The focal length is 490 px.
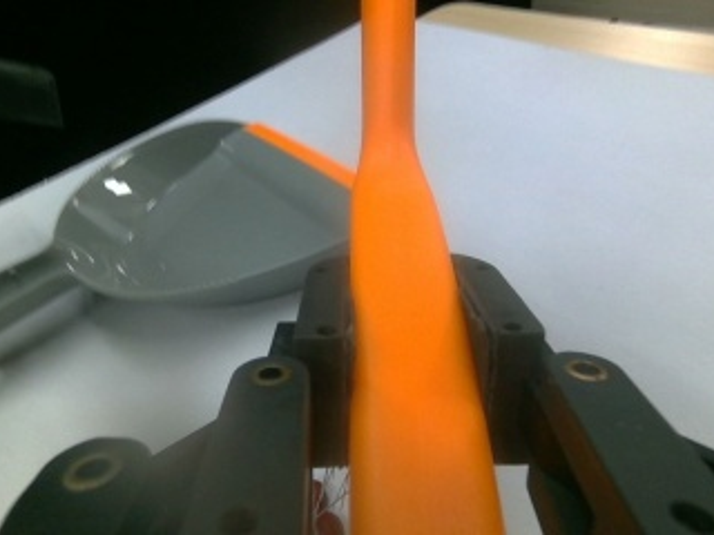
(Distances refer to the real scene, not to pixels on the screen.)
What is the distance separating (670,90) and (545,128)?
0.244 feet

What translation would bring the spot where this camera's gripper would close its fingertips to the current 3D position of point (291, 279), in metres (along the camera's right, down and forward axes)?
(-0.036, -0.003, 0.097)

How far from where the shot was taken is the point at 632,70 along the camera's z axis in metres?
0.298

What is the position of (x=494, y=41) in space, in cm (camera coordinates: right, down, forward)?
(10.5, -17.4, 37.1)

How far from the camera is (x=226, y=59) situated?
0.727 m

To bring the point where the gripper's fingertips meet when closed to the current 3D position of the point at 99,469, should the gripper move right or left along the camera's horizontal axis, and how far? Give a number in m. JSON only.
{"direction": "left", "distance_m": 0.041}

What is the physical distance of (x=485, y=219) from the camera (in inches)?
9.05

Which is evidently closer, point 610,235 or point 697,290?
point 697,290

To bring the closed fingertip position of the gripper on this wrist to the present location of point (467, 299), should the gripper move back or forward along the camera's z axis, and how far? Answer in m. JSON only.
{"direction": "back", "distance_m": 0.023}

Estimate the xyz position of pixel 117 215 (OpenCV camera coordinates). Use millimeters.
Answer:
(-135, -30, 270)

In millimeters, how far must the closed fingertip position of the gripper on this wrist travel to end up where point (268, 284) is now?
104

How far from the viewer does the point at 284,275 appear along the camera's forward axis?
0.204 metres

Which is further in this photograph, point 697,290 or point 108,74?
point 108,74

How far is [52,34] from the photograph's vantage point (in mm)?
581

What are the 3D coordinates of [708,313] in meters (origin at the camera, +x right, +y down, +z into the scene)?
(0.124, 0.016, 0.171)

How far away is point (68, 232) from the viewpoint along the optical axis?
0.774ft

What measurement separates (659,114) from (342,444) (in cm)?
26.8

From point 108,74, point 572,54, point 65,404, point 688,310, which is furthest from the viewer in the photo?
point 108,74

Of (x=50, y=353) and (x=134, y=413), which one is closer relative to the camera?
(x=134, y=413)

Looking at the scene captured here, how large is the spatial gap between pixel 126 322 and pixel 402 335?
0.191 metres

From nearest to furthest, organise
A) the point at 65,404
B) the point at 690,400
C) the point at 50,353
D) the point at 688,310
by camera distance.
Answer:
the point at 690,400 → the point at 688,310 → the point at 65,404 → the point at 50,353

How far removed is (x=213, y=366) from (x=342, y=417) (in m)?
0.137

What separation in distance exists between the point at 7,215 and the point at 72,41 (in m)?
0.374

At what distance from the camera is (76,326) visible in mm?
237

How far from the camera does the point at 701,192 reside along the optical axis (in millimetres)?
212

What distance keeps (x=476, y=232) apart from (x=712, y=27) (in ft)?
4.207

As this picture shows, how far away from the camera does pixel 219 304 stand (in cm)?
21.8
